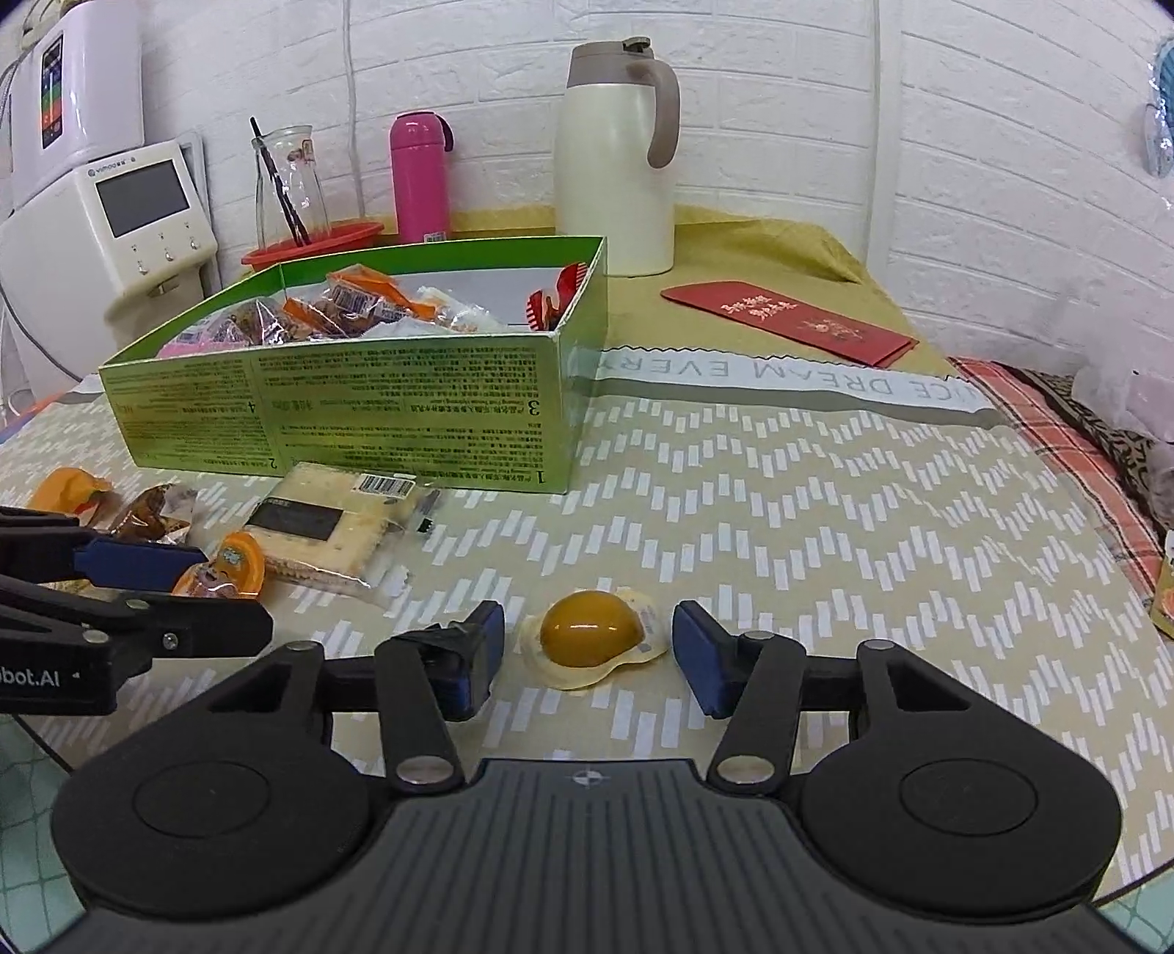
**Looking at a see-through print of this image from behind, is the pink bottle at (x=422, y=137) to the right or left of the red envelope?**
Right

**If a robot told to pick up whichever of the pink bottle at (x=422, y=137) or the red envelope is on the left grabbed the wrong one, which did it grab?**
The red envelope

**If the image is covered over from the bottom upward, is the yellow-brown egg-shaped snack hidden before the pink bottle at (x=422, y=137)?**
Yes

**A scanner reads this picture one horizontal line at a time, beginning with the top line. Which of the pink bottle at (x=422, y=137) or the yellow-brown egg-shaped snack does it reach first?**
The pink bottle

